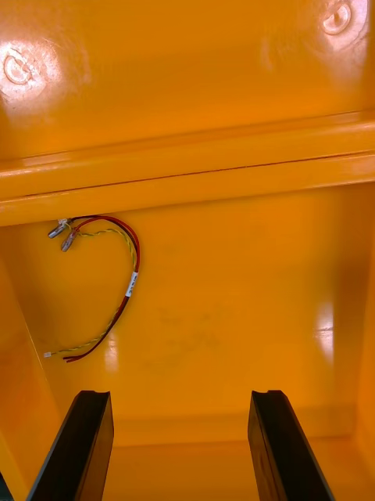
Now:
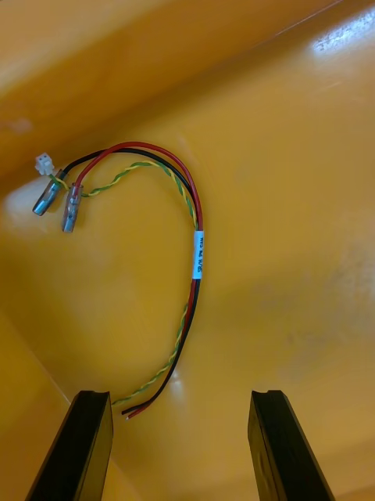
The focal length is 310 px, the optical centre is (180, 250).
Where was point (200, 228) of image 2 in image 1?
[136, 271]
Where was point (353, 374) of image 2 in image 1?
[203, 373]
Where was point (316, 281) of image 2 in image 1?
[192, 316]
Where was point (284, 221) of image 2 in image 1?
[182, 281]
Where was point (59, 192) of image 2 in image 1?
[65, 229]
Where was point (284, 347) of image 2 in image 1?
[167, 347]
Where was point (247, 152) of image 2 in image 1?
[171, 241]
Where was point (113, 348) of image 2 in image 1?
[69, 319]
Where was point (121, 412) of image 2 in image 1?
[63, 358]
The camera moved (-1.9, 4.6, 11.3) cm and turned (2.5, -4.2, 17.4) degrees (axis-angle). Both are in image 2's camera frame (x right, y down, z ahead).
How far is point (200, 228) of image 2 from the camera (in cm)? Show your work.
In image 1: (136, 271)
Lens distortion: small
Without the rotation = (136, 271) rotated by (-2.5, 4.2, -17.4) degrees = (169, 293)
Shift in y = 293 - 228 = 65 px
Pixels from centre = 293 - 250 = 43 px
Depth = (focal length * move down - pixels from centre * move ahead) / shift = (310 * 4.6 - 43 * 11.3) / 65 = (1426 - 485.9) / 65 = 940.1 / 65 = 14.5 cm
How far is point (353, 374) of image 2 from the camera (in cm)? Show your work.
In image 1: (203, 373)
Lens distortion: small
Without the rotation = (203, 373) rotated by (-2.5, 4.2, -17.4) degrees = (265, 374)
Shift in x = 265 - 353 = -88 px
Pixels from centre = 265 - 180 = 85 px
Depth = (focal length * move right - pixels from centre * move ahead) / shift = (310 * (-1.9) - 85 * 11.3) / (-88) = (-589 - 960.5) / (-88) = -1549.5 / (-88) = 17.6 cm
